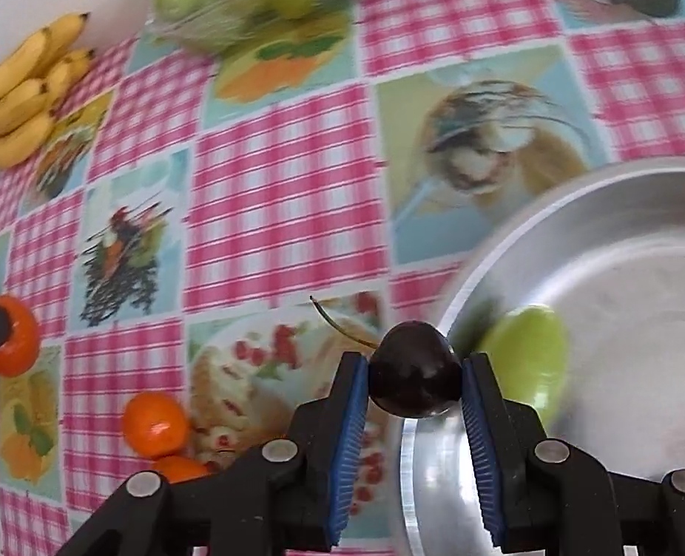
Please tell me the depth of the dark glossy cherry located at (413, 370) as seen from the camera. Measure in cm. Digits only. 12.1
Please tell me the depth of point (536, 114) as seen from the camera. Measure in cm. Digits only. 21.3
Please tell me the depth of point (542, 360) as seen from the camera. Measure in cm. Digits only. 15.1
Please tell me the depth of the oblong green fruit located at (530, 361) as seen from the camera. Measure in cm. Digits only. 15.2
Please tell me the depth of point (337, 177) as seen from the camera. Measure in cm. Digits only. 24.5
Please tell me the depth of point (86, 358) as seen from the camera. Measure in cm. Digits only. 27.9
